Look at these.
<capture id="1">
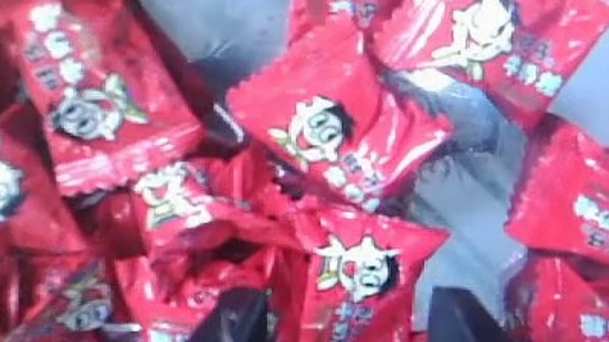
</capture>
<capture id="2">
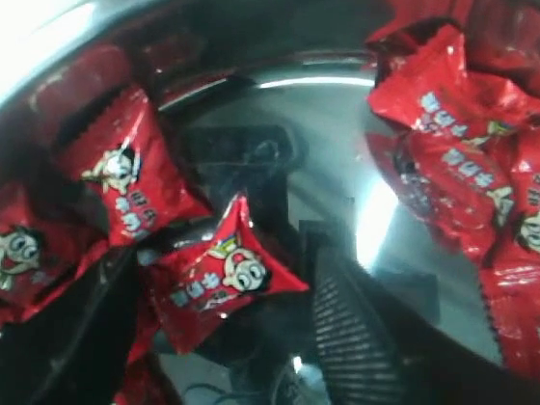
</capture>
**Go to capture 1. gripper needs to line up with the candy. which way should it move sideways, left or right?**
right

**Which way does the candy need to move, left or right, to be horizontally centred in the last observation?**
right

